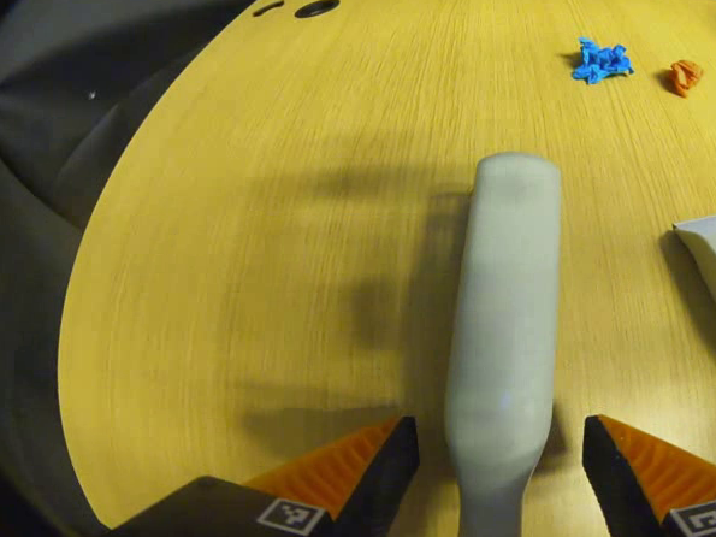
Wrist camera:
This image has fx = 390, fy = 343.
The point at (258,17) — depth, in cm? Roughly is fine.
39
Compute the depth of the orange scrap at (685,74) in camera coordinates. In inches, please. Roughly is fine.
7
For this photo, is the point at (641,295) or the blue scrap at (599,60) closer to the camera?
point at (641,295)
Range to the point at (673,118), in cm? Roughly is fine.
18
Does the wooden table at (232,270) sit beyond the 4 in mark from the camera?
Yes.
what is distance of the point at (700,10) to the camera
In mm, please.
212
